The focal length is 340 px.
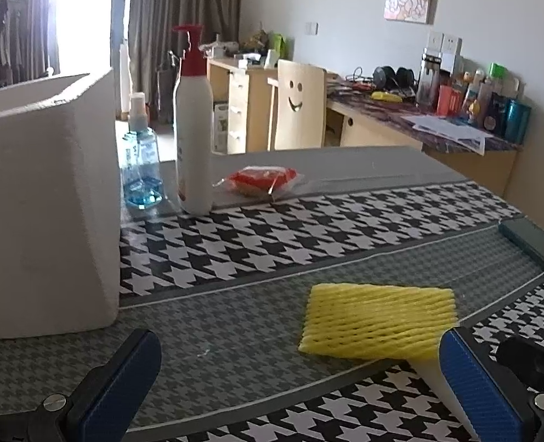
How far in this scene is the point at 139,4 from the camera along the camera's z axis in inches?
110.09

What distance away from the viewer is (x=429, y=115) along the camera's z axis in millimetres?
1013

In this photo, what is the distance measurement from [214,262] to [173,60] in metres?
3.08

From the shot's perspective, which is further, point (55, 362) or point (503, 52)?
point (503, 52)

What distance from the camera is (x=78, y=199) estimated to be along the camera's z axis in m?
0.17

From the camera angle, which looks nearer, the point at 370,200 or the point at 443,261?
the point at 443,261

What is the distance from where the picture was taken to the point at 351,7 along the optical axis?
1.64m

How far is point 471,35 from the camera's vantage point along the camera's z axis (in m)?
1.02

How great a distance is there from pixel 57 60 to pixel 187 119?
3.72m

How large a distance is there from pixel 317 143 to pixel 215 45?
2084mm

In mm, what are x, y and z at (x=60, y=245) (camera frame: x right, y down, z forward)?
(-128, 14, 175)

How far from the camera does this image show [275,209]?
386 mm

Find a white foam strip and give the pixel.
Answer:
(434, 379)

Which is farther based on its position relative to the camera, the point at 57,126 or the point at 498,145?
the point at 498,145

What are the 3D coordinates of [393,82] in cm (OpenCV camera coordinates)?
(48.4, -56.9, 123.1)

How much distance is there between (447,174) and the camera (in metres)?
0.55

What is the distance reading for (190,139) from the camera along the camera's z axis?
320mm

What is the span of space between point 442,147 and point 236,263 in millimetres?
635
